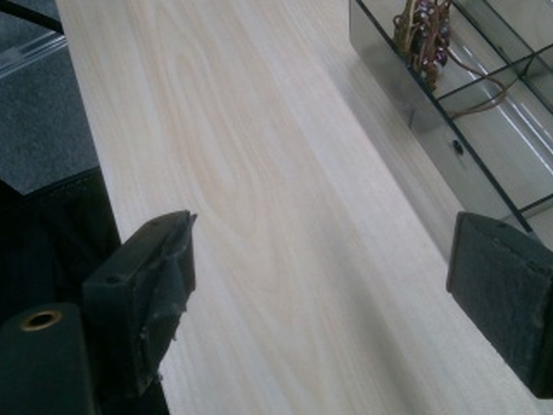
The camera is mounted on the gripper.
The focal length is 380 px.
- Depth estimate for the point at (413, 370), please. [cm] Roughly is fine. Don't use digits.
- fifteen centimetres
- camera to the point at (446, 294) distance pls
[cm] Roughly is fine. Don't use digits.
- sixteen centimetres
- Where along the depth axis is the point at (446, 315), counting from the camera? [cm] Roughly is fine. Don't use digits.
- sixteen centimetres
